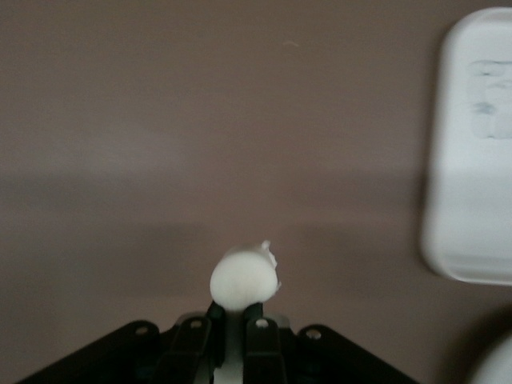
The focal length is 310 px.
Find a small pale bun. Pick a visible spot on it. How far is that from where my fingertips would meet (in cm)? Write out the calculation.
Where the fingertips would meet: pixel (239, 312), depth ≈ 16.4 cm
Small pale bun: pixel (244, 280), depth ≈ 13.7 cm
Forward = object depth - fingertip depth = 13.7 - 16.4 = -2.7 cm
Right of the fingertips ≈ 0.4 cm
Down from the fingertips ≈ -2.5 cm
Distance = √(forward² + right² + down²) = √((-2.7)² + 0.4² + (-2.5)²) = 3.7 cm
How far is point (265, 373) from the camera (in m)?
0.085
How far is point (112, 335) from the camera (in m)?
0.110
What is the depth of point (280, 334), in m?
0.122
